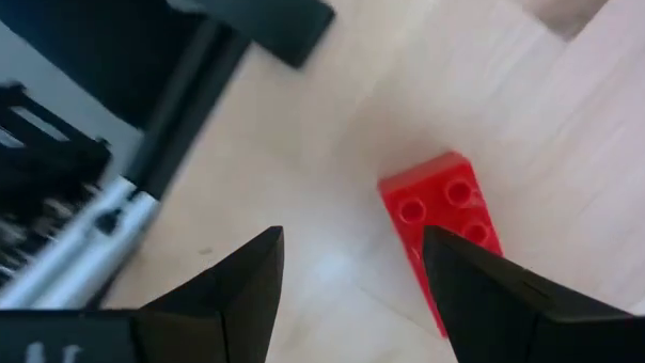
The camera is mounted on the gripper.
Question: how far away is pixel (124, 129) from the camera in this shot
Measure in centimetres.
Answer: It's roughly 14.0 centimetres from the lens.

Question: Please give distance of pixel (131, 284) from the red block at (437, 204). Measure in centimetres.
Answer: approx 13.6 centimetres

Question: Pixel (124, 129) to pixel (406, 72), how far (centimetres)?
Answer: approx 11.4 centimetres

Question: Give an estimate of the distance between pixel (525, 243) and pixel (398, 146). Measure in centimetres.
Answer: 6.5 centimetres or so.

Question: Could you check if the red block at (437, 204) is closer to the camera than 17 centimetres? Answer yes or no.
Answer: Yes.

